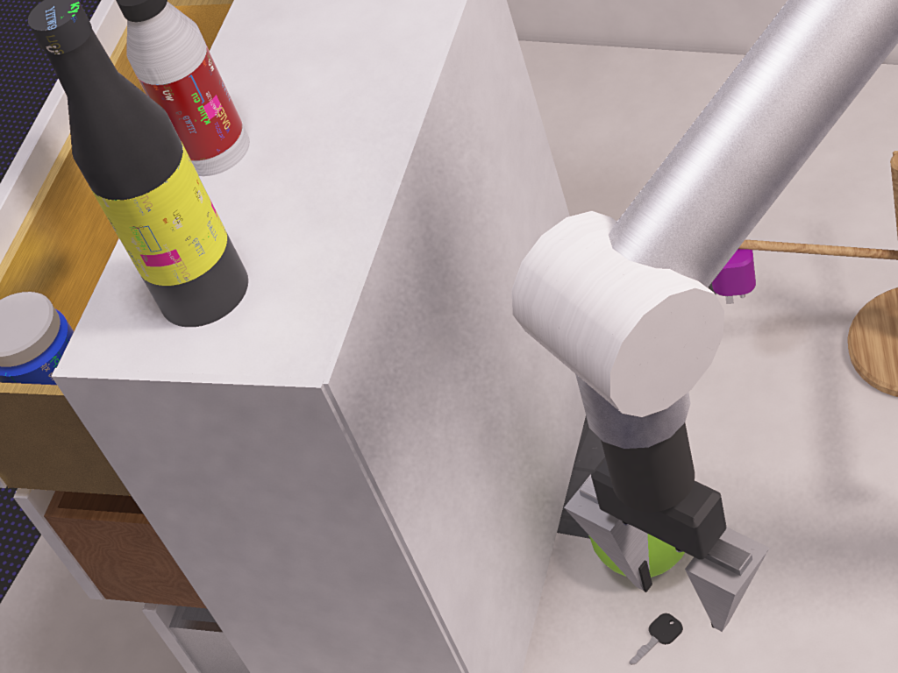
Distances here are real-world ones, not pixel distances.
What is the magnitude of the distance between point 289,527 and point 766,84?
0.531 m

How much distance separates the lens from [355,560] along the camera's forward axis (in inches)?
46.88

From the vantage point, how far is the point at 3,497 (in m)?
2.733

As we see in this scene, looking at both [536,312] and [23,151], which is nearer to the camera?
[536,312]

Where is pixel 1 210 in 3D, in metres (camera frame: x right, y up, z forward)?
(-0.318, 0.089, 1.242)

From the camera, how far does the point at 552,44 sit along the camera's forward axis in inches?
75.11

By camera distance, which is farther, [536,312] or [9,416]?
[9,416]

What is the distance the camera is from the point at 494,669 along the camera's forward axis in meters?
1.342

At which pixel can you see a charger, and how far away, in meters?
(736, 276), 1.431 meters

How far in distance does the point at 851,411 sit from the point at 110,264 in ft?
2.191

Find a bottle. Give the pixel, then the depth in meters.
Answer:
(141, 175), 1.004 meters

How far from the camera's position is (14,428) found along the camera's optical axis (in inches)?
46.86

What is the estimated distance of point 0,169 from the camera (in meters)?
3.280

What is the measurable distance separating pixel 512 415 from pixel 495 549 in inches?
4.18

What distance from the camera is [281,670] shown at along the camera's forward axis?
1357mm

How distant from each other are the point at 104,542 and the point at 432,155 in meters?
0.381

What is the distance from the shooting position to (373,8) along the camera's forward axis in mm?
1266

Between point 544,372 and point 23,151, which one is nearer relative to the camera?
point 23,151

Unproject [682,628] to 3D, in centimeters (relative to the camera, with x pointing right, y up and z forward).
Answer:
(18.6, -23.3, 139.5)
